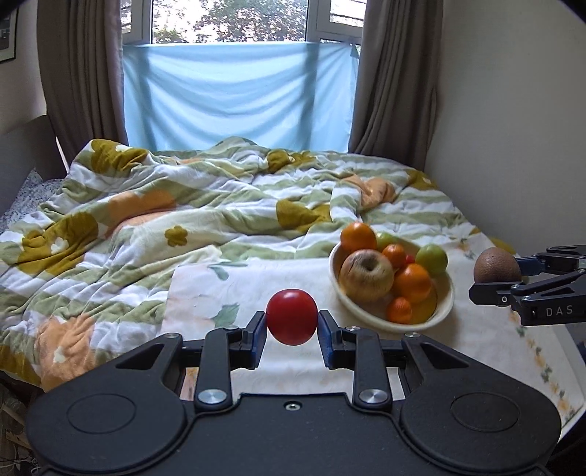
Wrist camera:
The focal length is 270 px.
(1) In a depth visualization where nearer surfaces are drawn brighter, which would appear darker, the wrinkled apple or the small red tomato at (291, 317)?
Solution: the wrinkled apple
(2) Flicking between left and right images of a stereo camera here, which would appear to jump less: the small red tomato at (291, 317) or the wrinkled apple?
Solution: the wrinkled apple
